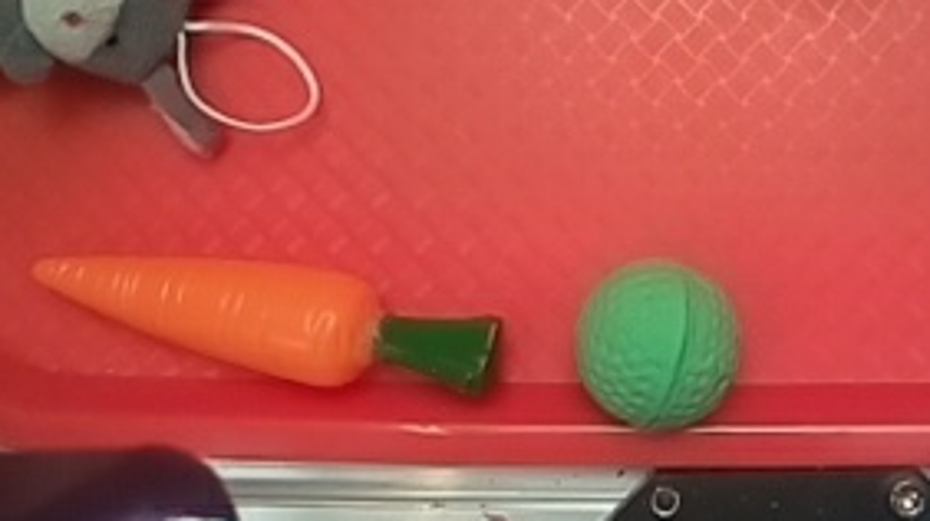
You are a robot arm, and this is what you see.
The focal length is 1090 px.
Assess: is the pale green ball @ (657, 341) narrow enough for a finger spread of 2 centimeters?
nope
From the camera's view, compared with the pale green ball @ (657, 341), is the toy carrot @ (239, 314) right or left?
left
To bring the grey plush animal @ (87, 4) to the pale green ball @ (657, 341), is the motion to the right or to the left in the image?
right
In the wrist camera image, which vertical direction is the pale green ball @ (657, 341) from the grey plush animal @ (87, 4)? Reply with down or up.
down
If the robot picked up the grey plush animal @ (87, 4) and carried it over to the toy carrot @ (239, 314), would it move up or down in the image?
down
